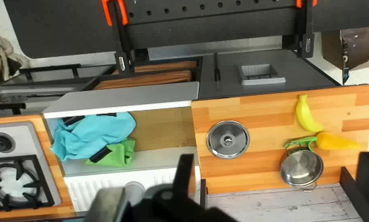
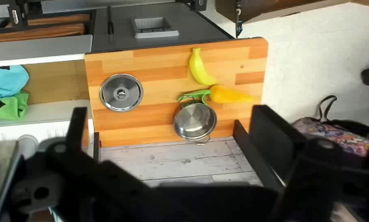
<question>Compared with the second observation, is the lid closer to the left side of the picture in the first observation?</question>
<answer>no</answer>
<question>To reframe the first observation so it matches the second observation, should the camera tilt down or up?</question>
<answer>down</answer>
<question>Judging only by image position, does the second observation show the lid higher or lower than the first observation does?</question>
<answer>higher</answer>
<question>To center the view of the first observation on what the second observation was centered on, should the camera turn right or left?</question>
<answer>right</answer>
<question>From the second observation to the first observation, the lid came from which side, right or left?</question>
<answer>left</answer>
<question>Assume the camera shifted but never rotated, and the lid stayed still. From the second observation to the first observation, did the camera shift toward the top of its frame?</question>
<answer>yes</answer>
